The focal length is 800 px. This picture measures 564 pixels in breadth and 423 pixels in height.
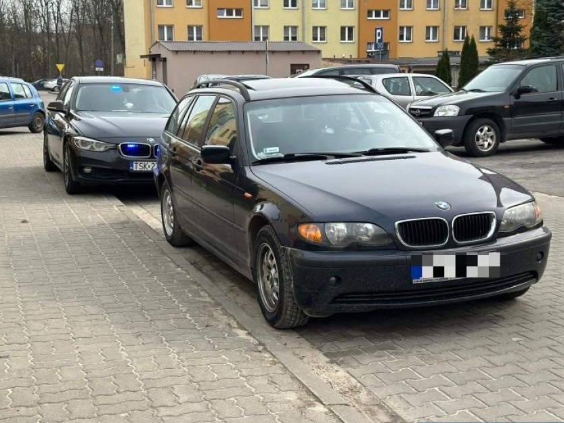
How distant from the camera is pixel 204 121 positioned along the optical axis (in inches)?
286

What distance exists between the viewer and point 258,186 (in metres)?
5.68

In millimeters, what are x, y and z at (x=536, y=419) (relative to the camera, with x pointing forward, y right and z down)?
(3954, 1249, 1020)

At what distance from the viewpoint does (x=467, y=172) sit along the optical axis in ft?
18.9

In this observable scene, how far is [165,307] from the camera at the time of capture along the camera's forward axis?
6029mm

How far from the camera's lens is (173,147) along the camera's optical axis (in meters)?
7.95

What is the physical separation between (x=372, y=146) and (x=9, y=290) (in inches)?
125

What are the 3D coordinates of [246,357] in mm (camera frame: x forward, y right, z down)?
(4938, -216, 897)

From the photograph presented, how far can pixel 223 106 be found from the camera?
6.88m

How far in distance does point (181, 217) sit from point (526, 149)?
11.5 m

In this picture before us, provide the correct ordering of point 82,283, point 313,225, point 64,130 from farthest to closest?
1. point 64,130
2. point 82,283
3. point 313,225

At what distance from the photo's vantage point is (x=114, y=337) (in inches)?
211

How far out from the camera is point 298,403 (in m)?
4.24

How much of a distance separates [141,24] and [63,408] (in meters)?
66.2

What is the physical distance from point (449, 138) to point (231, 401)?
3771mm

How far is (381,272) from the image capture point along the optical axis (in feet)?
16.1

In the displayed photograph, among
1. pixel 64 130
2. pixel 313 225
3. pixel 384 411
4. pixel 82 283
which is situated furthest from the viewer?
pixel 64 130

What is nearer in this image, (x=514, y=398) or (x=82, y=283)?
(x=514, y=398)

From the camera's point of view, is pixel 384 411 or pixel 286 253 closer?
pixel 384 411

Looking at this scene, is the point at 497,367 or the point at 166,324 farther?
the point at 166,324

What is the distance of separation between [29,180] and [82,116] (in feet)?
7.55

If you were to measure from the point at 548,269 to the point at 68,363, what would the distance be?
4192 mm

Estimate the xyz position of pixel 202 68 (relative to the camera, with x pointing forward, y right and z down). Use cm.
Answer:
(5322, -529, -951)
